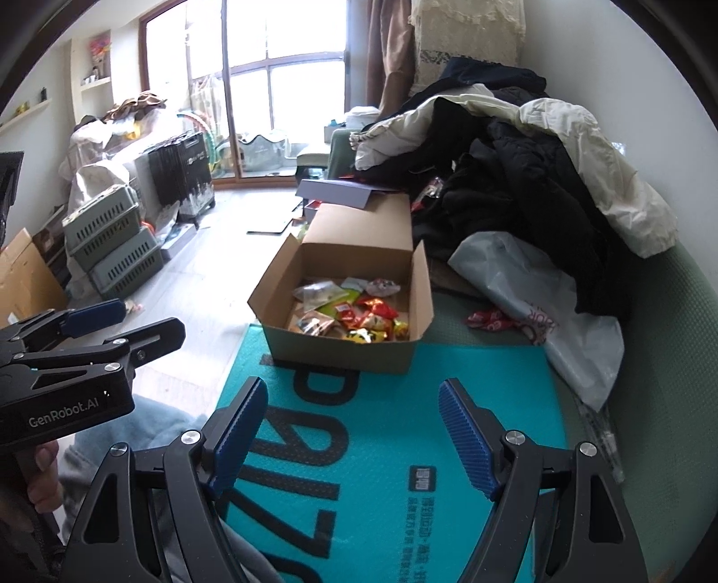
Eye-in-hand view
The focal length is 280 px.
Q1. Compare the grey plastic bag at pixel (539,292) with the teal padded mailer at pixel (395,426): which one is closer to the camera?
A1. That would be the teal padded mailer.

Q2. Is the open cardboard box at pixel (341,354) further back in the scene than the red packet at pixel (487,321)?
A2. No.

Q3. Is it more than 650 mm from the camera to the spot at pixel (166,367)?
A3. Yes.

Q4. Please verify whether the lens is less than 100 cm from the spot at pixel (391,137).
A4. Yes.

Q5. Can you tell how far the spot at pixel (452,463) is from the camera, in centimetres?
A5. 32.5 cm, roughly.

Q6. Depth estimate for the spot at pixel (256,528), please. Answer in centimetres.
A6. Around 25.7 cm.

